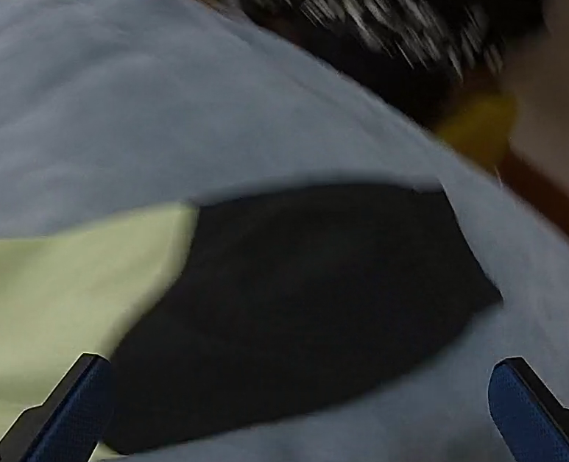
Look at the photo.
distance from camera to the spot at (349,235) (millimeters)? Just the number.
341

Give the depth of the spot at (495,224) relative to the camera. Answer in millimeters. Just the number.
356

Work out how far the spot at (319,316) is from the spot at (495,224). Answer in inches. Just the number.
7

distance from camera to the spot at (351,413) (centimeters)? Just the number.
28

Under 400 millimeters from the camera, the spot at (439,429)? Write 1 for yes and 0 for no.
1

